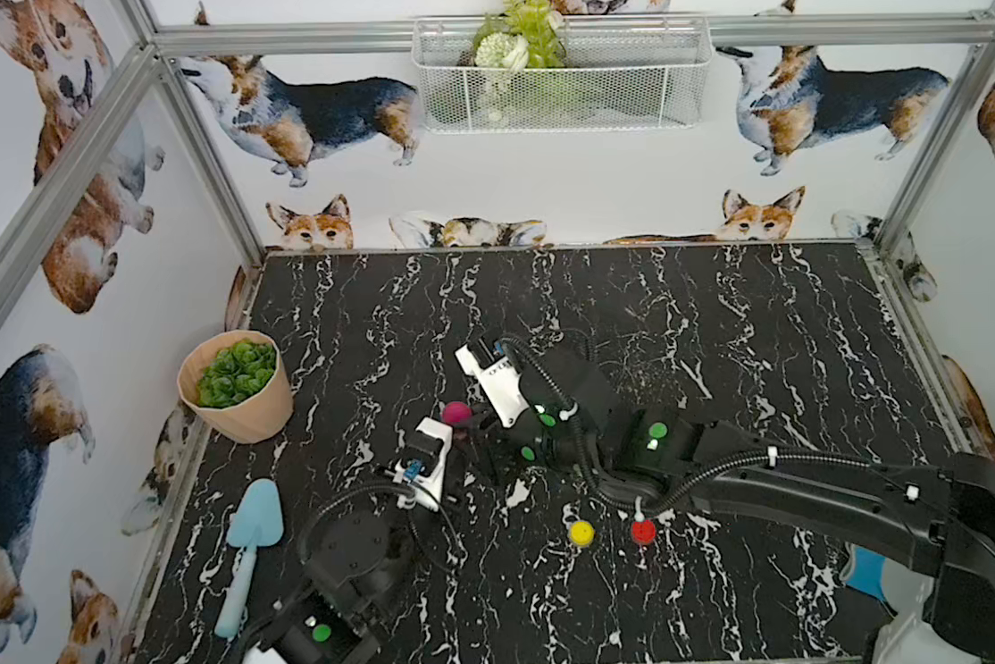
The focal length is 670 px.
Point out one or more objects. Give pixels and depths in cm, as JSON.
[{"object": "green fern plant", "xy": [526, 33], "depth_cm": 84.0}, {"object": "green moss plant", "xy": [239, 369], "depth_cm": 92.7}, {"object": "white wire mesh basket", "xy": [651, 70], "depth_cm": 86.3}, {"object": "beige paper plant pot", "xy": [249, 419], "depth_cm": 90.5}]
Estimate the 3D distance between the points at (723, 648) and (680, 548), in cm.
12.8
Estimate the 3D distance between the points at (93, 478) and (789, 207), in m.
1.13
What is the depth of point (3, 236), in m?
0.68
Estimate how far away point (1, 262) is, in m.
0.65
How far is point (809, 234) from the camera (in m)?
1.29
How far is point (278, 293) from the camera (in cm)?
119.0
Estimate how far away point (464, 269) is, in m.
1.21
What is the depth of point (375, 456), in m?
0.97
